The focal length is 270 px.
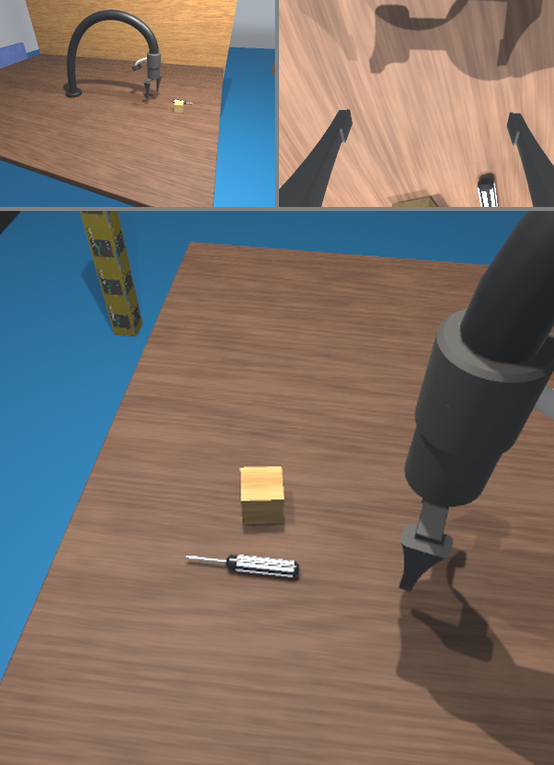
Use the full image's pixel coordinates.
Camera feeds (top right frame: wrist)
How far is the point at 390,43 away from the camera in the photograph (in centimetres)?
16.5

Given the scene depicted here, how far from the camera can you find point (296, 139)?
221mm

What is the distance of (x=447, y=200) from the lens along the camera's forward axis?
0.251 meters

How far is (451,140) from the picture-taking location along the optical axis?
0.205 metres

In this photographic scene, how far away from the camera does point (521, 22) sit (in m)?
0.150

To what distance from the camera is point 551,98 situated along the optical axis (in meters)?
0.179

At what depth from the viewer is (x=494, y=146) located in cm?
20.7

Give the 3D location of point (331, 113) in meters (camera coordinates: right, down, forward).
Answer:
(-0.065, 0.009, 0.200)

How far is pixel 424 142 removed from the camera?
8.21 inches

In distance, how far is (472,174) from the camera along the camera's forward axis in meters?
0.226
